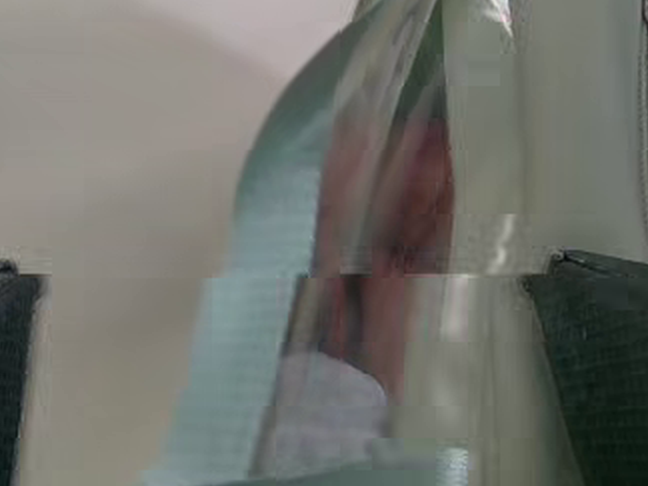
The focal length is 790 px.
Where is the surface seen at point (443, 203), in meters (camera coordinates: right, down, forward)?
(0.017, -0.006, 0.122)

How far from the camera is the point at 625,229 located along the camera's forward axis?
0.110 m

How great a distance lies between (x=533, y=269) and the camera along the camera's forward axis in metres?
0.106

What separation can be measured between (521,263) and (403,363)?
2.0 cm

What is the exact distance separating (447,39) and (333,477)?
0.073 m

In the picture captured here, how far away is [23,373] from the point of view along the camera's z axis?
0.087 m

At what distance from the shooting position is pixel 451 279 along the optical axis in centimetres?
10.9

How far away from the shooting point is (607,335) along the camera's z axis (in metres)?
0.087

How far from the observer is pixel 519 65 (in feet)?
0.394

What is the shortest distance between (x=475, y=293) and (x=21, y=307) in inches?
2.27

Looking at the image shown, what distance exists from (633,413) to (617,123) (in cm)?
4.9

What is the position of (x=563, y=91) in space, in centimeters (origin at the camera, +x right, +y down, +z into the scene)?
(3.3, -2.1, 11.6)

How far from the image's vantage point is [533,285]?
102 millimetres

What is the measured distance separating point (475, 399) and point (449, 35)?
6.4 cm

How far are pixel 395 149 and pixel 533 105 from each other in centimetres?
3.0

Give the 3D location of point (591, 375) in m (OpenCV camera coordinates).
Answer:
(0.028, 0.014, 0.089)

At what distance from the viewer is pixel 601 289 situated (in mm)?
89

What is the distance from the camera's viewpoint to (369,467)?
0.103 metres
